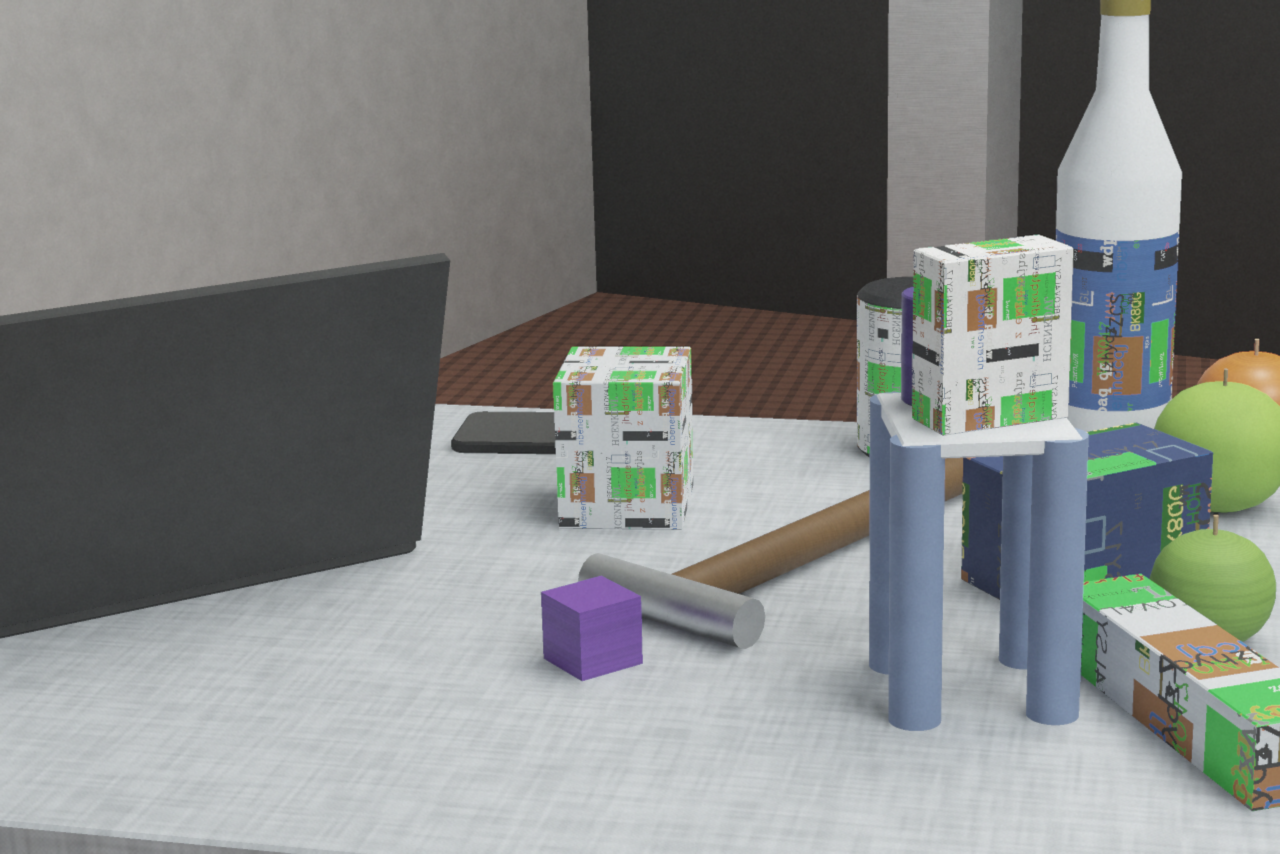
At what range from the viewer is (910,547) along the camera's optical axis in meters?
1.024

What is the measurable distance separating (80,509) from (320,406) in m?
0.138

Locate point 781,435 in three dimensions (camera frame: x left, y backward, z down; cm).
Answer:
(-9.6, -150.5, 0.6)

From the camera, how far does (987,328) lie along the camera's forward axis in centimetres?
101.5

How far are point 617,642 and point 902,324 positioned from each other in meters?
0.218

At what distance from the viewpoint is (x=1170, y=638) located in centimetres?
104.3

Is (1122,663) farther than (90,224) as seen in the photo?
No

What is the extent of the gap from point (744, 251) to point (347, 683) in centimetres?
411.6

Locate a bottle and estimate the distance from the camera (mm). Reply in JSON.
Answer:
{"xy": [1120, 236], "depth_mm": 1367}

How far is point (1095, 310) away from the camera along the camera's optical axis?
54.55 inches

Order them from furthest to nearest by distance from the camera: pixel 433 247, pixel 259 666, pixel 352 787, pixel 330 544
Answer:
pixel 433 247 → pixel 330 544 → pixel 259 666 → pixel 352 787

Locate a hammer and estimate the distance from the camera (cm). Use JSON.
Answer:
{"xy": [744, 569], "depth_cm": 121.0}

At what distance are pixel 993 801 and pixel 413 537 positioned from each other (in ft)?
1.446

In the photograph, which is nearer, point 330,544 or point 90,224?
point 330,544

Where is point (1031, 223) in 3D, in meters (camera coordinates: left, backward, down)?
(-0.849, -4.812, -0.441)

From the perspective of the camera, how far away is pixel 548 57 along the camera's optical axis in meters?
5.097

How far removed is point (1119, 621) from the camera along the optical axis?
1065 millimetres

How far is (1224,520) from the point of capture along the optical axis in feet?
4.327

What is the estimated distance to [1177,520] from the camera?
3.974 ft
